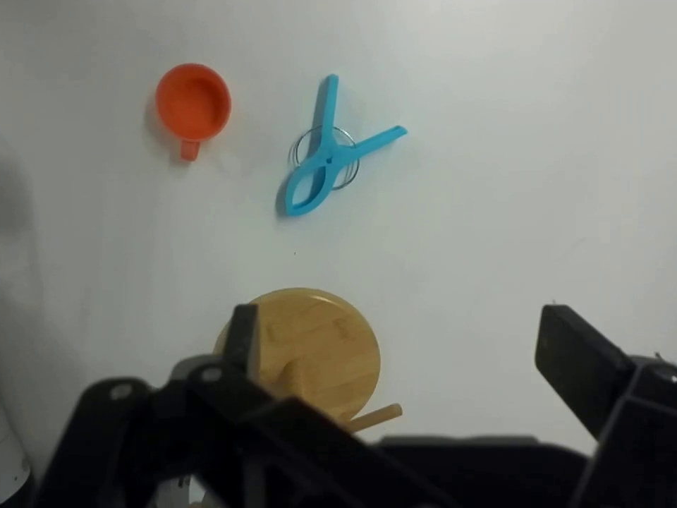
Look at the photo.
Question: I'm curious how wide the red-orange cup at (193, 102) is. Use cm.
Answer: 6 centimeters, roughly.

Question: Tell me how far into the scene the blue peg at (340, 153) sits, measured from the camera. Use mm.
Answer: Looks like 440 millimeters.

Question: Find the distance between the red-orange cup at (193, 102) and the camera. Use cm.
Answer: 42 centimeters.

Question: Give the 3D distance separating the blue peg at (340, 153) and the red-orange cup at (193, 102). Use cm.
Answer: It comes to 13 centimeters.

